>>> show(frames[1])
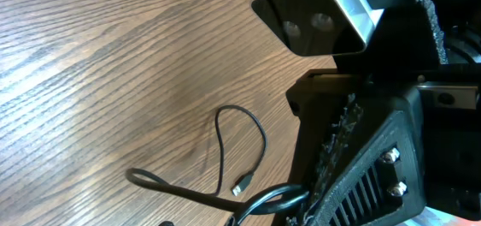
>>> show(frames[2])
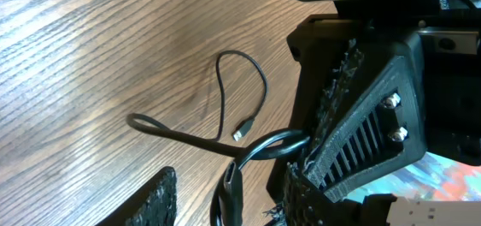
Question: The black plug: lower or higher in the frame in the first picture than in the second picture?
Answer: Lower

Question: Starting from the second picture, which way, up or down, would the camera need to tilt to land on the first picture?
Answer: Up

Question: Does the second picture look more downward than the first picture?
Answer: Yes

